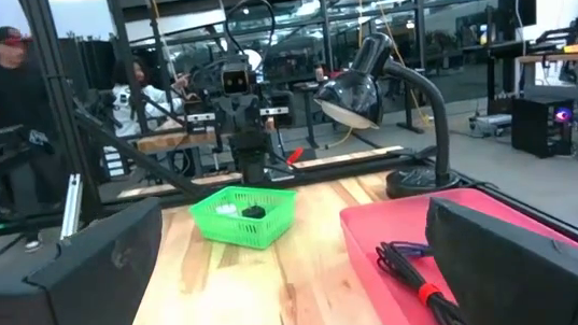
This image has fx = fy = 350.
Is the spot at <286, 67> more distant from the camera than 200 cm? yes
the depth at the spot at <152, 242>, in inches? 3.7 in
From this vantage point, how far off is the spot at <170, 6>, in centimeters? 409.3 cm
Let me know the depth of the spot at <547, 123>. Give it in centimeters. 317.3 cm
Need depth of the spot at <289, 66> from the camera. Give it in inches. 176.8 in
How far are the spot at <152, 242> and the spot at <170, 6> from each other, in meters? 4.635 m
